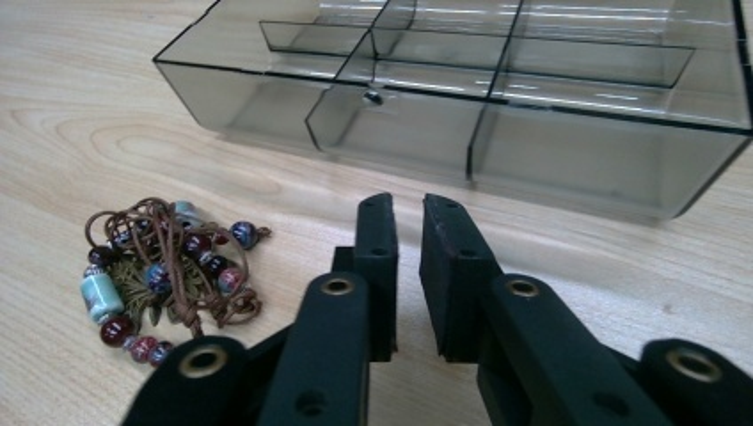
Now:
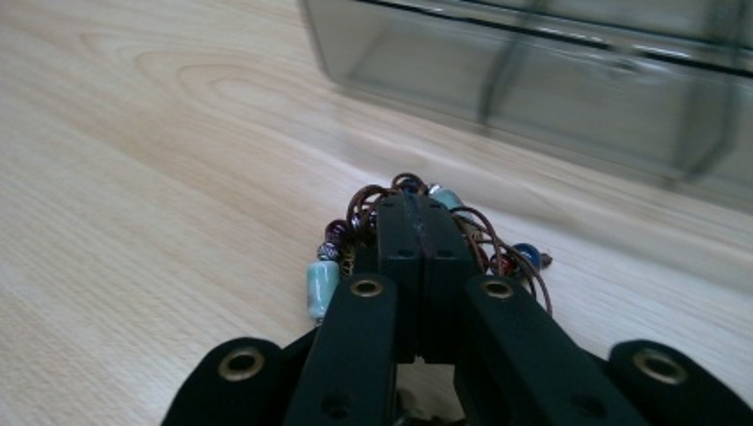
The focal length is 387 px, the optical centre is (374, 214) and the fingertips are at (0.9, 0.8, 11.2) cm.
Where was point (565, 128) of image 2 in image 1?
[381, 148]
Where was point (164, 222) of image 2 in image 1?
[63, 261]
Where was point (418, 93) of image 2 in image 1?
[275, 132]
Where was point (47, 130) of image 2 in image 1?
out of view
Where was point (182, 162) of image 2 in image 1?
[84, 209]
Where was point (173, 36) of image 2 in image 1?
[91, 105]
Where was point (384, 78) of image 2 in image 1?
[258, 124]
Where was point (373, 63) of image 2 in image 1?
[251, 112]
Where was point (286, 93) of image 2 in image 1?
[179, 143]
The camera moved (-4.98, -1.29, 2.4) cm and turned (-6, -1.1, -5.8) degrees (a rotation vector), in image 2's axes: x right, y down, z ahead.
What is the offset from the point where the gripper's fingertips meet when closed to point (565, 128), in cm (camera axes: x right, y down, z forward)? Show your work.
In image 1: (381, 148)
Lens distortion: small
Without the rotation = (381, 148) rotated by (6, 1.1, 5.8) degrees = (398, 107)
Shift in x = 398 - 565 = -167 px
Pixels from centre = 398 - 374 = 24 px
Depth = (focal length · move right - pixels from centre · move ahead) / shift = (387 · (-4.98) - 24 · 2.4) / (-167) = (-1927.26 - 57.6) / (-167) = -1984.86 / (-167) = 11.9 cm
Right of the camera = (x - centre x) · depth / focal length = (565 - 374) · 11.9 / 387 = 5.9 cm
Down from the camera = (y - centre y) · depth / focal length = (128 - 214) · 11.9 / 387 = -2.6 cm
From the fingertips = (right, down, depth) - fingertips = (5.9, -2.6, 11.9) - (0.9, 0.8, 11.2) = (5.0, -3.4, 0.7) cm
Would closing now pinch that exact spot? no
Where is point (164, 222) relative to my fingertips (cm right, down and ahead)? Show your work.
In image 1: (63, 261)
Lens distortion: small
Without the rotation = (63, 261) rotated by (6, 1.1, 5.8) degrees = (75, 189)
Shift in x = 75 - 164 = -89 px
Pixels from centre = 75 - 374 = -299 px
Depth = (focal length · move right - pixels from centre · move ahead) / shift = (387 · (-4.98) - (-299) · 2.4) / (-89) = (-1927.26 - (-717.6)) / (-89) = -1209.66 / (-89) = 13.6 cm
Right of the camera = (x - centre x) · depth / focal length = (164 - 374) · 13.6 / 387 = -7.4 cm
Down from the camera = (y - centre y) · depth / focal length = (222 - 214) · 13.6 / 387 = 0.3 cm
From the fingertips = (right, down, depth) - fingertips = (-7.4, 0.3, 13.6) - (0.9, 0.8, 11.2) = (-8.3, -0.5, 2.4) cm
Would closing now pinch that exact spot? no
